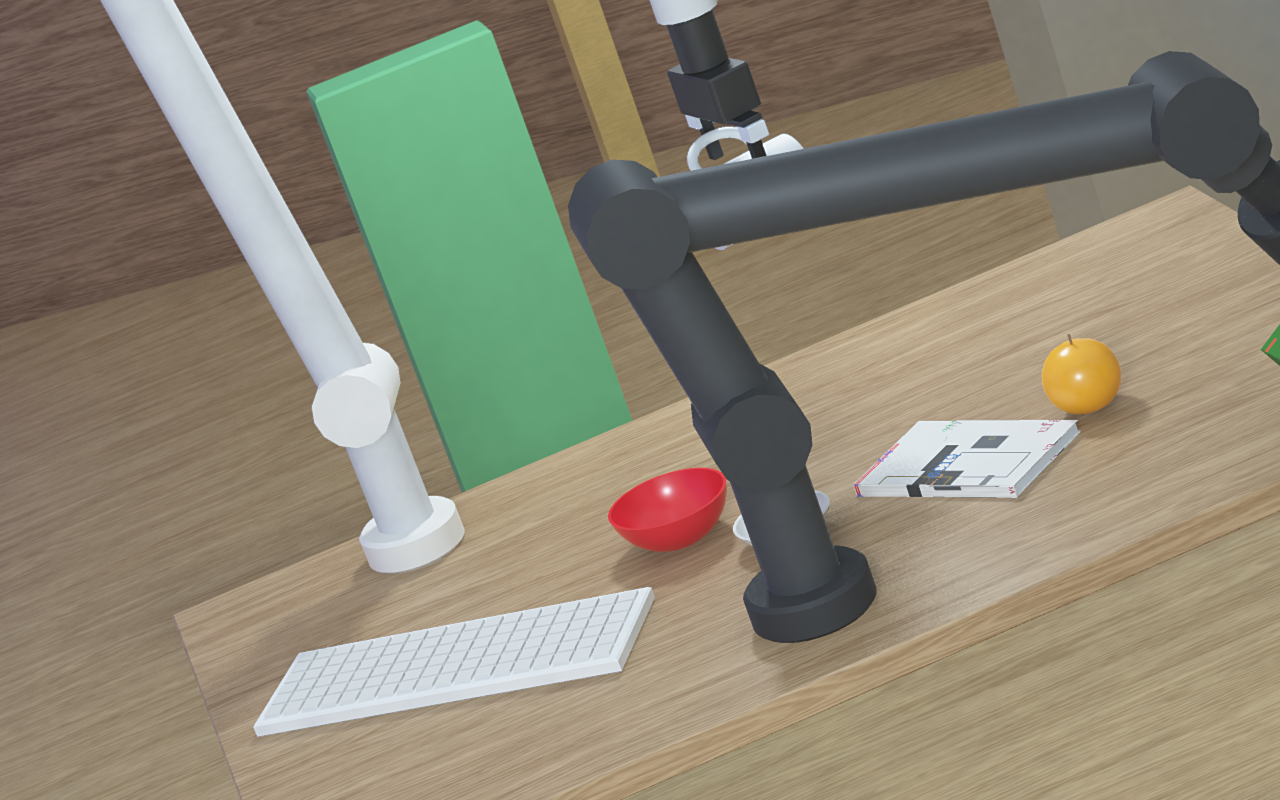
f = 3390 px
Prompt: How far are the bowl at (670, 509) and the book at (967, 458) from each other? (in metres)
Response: I'd say 0.3 m.

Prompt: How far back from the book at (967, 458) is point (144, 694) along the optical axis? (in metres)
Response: Roughly 1.7 m.

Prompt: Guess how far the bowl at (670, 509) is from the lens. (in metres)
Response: Maybe 3.2 m.

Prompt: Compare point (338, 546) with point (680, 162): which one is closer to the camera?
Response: Point (338, 546), I think.

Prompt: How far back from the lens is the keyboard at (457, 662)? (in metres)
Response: I'd say 3.0 m.

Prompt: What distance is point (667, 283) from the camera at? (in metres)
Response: Roughly 2.8 m.

